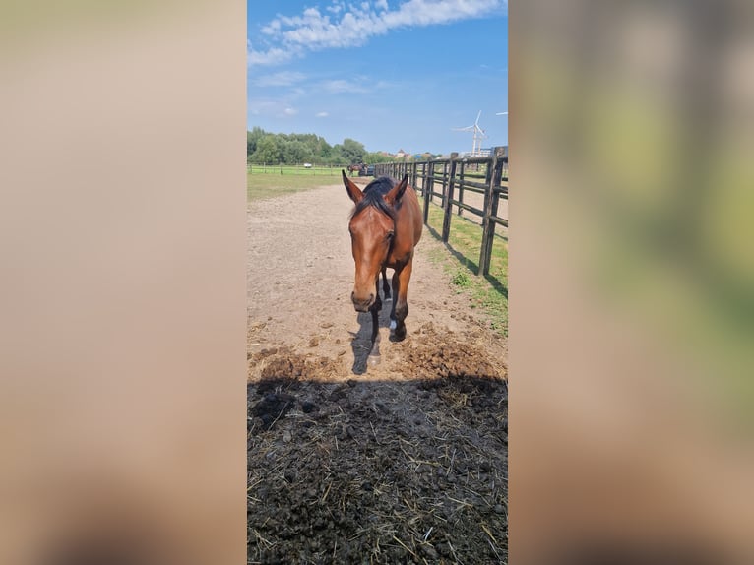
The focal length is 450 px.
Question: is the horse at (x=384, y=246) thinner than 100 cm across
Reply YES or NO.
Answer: YES

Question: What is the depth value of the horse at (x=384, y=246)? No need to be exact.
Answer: approx. 3.69 m

